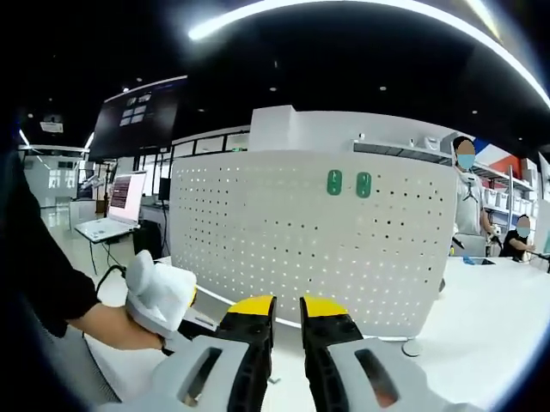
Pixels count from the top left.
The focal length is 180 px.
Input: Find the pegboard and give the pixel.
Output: <344, 249>
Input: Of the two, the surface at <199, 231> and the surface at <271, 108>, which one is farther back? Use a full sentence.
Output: Of the surface at <199, 231> and the surface at <271, 108>, the one sitting further away is the surface at <271, 108>.
